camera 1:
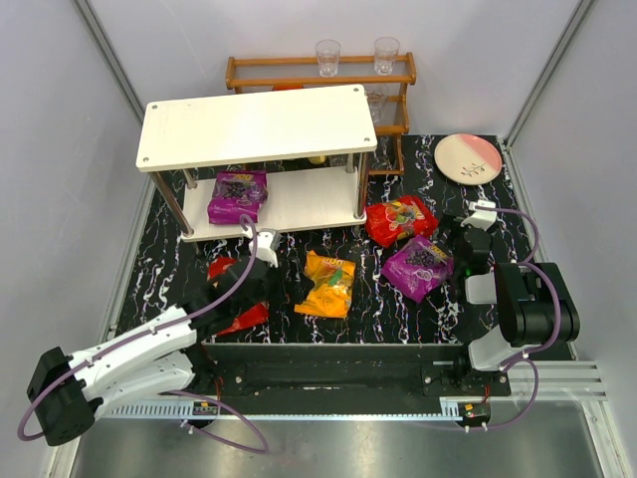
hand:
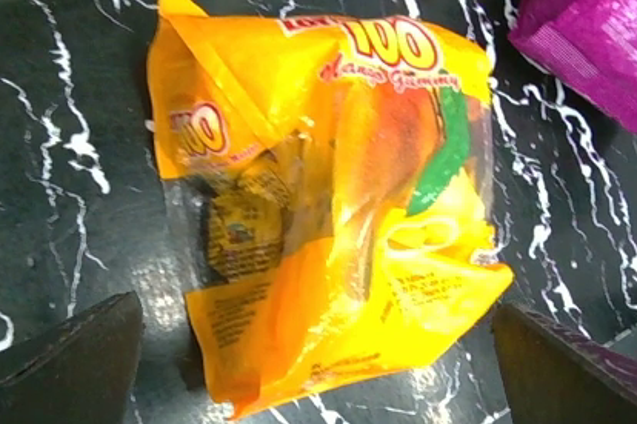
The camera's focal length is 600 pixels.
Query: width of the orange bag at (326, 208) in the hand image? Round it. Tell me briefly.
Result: 14 centimeters wide.
